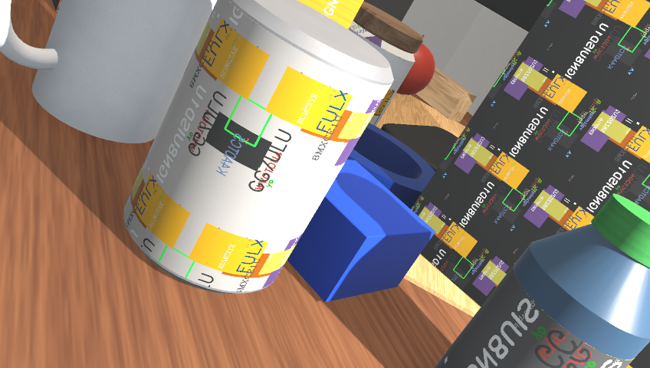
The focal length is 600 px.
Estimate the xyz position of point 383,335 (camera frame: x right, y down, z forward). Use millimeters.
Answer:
(27, 71, 282)

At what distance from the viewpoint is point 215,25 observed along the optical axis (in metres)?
0.215

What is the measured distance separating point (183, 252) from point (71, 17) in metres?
0.132

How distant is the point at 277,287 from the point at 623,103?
0.199 meters

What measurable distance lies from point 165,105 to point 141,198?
0.091m

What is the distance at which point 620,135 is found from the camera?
31.0cm

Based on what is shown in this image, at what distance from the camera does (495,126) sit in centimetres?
34.8

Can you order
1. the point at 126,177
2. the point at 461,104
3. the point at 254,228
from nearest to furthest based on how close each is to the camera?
the point at 254,228, the point at 126,177, the point at 461,104

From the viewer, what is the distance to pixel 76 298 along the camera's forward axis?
204 millimetres

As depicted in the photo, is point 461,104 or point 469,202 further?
point 461,104

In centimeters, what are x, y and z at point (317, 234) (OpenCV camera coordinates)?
(-0.3, 2.3, 27.8)

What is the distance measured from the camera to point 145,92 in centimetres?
29.7

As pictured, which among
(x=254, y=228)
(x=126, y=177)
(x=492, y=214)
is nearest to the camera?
(x=254, y=228)

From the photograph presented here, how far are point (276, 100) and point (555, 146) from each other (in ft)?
0.619

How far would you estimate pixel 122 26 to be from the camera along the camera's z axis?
10.85 inches

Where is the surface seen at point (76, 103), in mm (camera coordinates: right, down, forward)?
(-120, -39, 291)

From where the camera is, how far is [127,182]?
28.3 centimetres

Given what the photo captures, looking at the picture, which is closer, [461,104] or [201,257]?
[201,257]

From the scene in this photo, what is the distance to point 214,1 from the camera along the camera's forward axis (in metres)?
0.297

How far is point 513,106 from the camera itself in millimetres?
342

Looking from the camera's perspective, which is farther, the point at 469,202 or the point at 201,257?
the point at 469,202

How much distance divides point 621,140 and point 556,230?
5.8cm

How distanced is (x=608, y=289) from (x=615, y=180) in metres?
0.118
